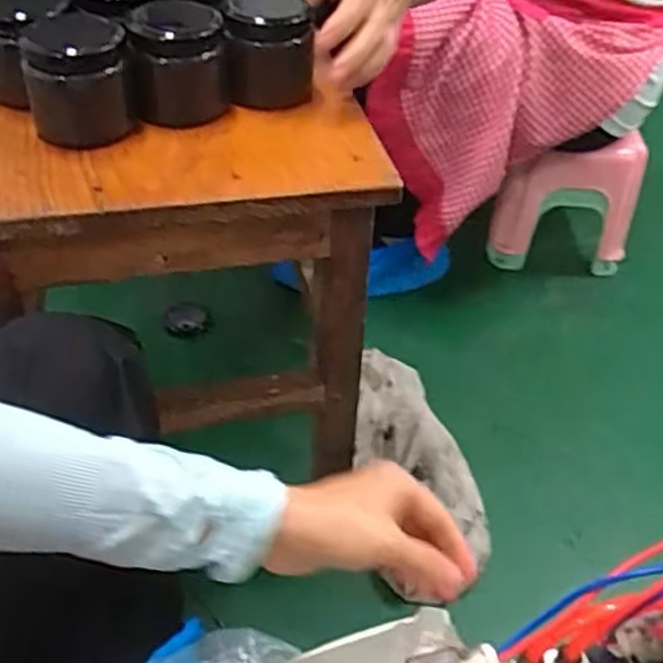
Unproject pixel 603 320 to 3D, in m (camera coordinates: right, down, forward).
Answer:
(0.384, -0.016, 1.081)

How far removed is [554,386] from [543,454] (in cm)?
9.9

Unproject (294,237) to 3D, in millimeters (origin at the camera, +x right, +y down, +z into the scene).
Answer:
(-25, -64, 517)

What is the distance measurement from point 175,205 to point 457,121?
0.577 metres

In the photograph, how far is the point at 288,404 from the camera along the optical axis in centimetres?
63.9

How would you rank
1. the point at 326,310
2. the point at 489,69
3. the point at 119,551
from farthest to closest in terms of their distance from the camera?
the point at 489,69 > the point at 326,310 > the point at 119,551

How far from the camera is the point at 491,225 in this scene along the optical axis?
3.769 feet

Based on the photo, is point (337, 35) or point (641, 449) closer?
point (337, 35)

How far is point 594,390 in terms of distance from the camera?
3.247 feet

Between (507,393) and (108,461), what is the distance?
2.332ft

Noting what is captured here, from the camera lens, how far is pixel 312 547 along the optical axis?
1.299ft

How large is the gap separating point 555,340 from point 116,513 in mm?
806

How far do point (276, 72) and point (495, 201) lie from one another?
0.638 metres

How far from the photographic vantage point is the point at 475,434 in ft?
3.185

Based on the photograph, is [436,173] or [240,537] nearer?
[240,537]

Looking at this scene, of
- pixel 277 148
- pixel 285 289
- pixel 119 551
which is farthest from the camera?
pixel 285 289

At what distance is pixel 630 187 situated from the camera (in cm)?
107.0

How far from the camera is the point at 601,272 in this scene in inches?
46.34

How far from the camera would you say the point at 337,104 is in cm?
55.8

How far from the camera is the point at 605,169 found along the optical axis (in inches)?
41.45

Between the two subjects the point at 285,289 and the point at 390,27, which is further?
the point at 285,289

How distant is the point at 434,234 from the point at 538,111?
20.2cm

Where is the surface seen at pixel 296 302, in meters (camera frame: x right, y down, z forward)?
(-0.050, -0.041, 1.089)
